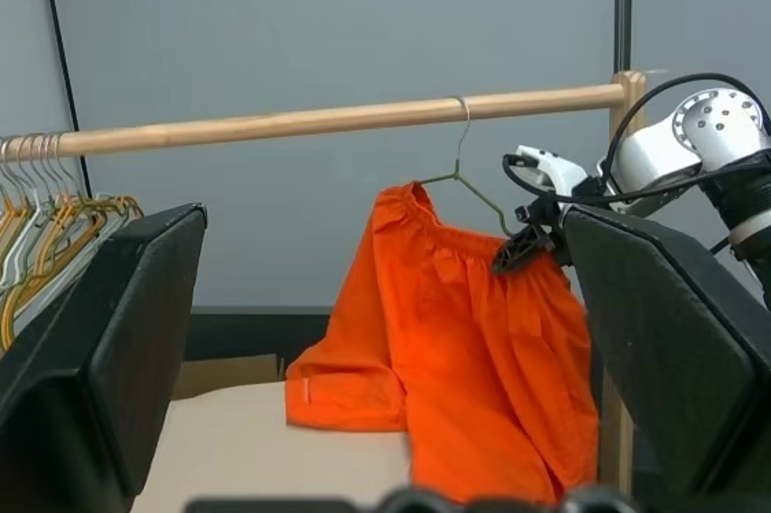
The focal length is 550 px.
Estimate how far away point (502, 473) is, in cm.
46.9
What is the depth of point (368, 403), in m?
0.572
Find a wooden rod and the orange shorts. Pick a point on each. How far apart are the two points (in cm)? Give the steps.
Wooden rod: at (307, 120), depth: about 63.0 cm
Orange shorts: at (471, 344), depth: about 59.1 cm
Difference across the image: about 30.9 cm
Depth difference = 63.0 - 59.1 = 3.9 cm
Total distance = sqrt(difference across the image^2 + depth difference^2) = sqrt(30.9^2 + 3.9^2) = 31.1 cm
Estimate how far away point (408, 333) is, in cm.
62.2
